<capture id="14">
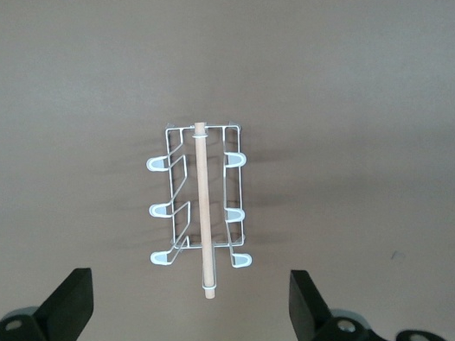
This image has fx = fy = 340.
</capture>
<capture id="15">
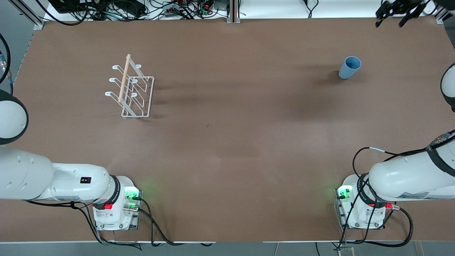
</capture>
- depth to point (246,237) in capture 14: 0.652 m
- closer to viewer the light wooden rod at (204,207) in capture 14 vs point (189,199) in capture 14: The light wooden rod at (204,207) in capture 14
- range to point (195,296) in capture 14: 0.668 m
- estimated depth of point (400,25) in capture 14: 0.597 m
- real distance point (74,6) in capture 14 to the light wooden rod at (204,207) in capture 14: 0.426 m
